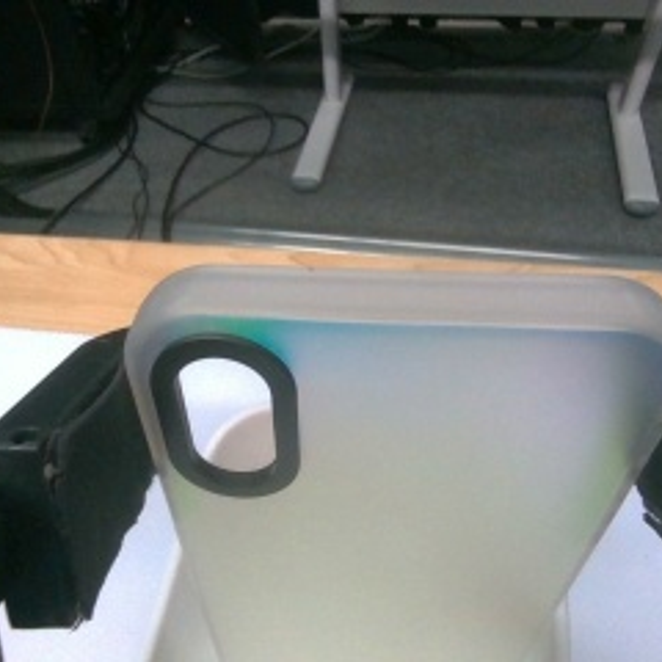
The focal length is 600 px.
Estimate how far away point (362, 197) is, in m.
1.406
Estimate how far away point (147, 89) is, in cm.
176.5
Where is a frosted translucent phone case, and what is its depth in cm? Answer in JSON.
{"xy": [481, 393], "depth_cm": 7.2}
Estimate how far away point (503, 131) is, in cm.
153.8
